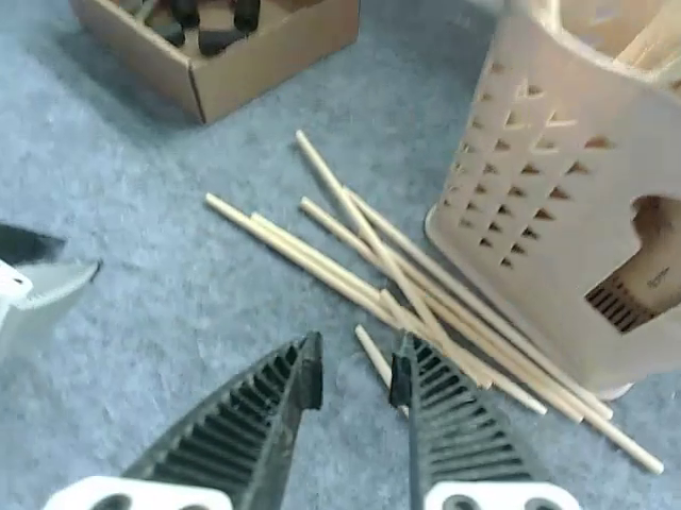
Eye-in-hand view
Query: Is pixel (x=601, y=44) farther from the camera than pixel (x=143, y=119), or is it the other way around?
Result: Pixel (x=143, y=119).
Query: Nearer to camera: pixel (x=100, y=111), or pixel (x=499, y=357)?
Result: Pixel (x=499, y=357).
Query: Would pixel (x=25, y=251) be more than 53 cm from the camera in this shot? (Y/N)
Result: N.
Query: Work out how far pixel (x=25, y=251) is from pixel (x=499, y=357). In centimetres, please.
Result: About 23.3 cm.
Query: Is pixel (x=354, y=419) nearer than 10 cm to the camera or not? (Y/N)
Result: N.
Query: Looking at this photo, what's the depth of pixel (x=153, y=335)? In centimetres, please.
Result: About 24.5 cm.
